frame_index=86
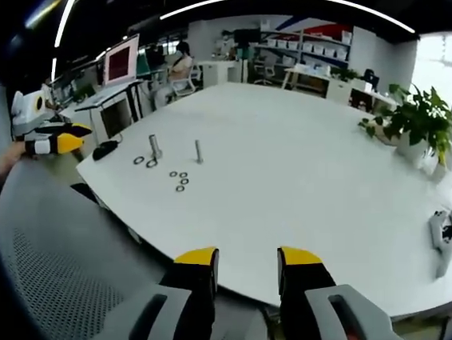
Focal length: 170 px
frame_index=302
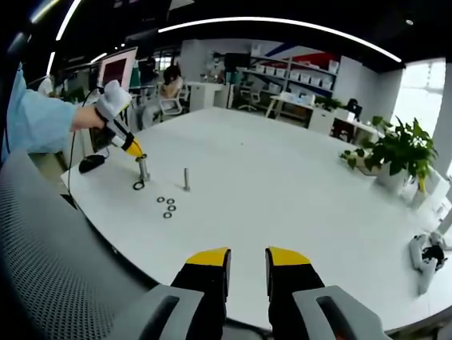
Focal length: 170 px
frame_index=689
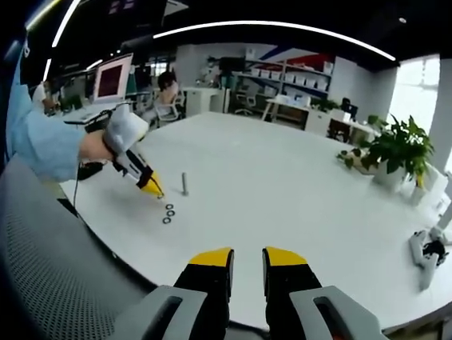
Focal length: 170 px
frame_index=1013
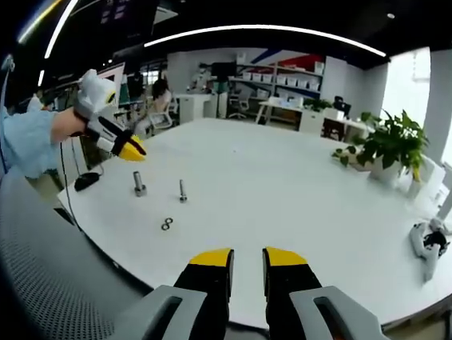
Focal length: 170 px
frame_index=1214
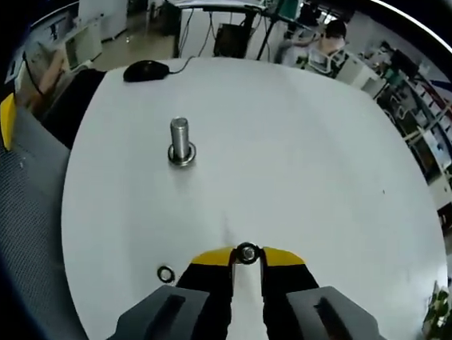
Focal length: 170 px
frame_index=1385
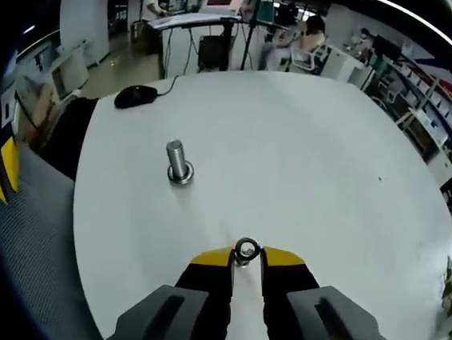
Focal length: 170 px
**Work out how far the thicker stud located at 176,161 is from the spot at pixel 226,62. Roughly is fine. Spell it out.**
Seventy centimetres

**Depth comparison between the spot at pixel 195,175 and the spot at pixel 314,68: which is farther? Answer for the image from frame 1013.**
The spot at pixel 314,68

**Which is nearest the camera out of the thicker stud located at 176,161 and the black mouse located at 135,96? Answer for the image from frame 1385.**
The thicker stud

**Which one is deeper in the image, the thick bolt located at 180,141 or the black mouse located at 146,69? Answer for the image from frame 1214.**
The black mouse

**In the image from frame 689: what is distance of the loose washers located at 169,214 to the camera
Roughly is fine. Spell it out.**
Thirty-five centimetres

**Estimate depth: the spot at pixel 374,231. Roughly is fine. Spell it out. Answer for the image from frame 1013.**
Thirty centimetres

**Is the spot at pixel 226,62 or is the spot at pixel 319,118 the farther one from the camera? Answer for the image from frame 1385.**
The spot at pixel 226,62

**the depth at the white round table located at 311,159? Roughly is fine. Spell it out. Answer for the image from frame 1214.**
Twenty-six centimetres

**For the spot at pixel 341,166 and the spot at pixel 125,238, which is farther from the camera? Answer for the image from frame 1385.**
The spot at pixel 341,166

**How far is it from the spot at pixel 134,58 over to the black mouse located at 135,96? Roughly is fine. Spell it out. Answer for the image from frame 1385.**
Two hundred eighty-four centimetres

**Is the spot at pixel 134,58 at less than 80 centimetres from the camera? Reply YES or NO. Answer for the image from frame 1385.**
NO

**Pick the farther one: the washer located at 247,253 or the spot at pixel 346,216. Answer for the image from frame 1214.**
The spot at pixel 346,216

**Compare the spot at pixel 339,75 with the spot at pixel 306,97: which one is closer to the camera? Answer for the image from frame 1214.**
The spot at pixel 306,97

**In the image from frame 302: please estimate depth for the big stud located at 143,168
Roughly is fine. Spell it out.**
Forty-one centimetres

